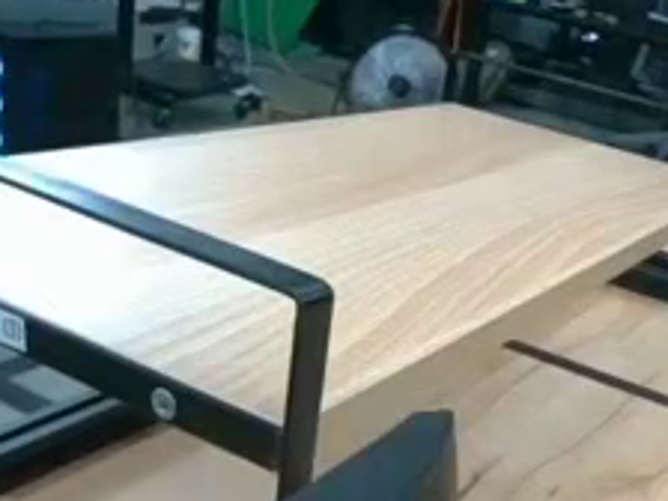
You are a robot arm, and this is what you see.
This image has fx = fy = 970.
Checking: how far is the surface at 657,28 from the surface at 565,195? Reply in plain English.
The direct distance between the surface at 657,28 and the surface at 565,195 works out to 4.40 meters.
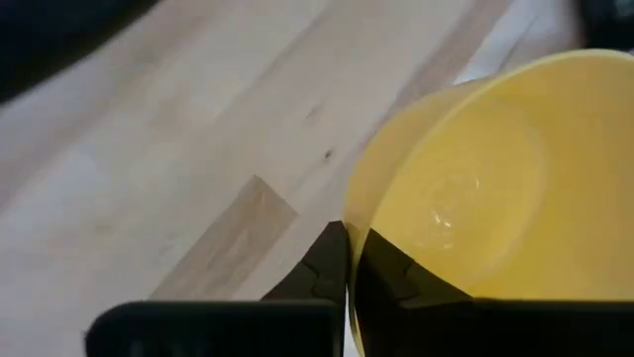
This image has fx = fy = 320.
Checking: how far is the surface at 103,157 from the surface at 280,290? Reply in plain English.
The direct distance between the surface at 103,157 and the surface at 280,290 works out to 0.16 meters.
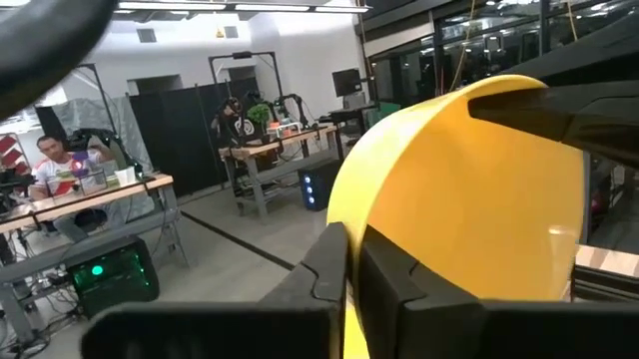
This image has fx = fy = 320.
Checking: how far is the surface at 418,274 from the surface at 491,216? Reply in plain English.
The direct distance between the surface at 418,274 and the surface at 491,216 works out to 0.12 meters.
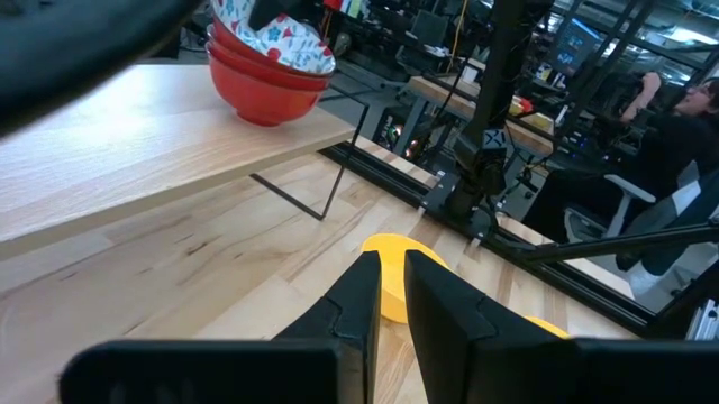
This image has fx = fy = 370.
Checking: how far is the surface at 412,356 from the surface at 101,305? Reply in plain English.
The direct distance between the surface at 412,356 and the surface at 101,305 works out to 0.30 meters.
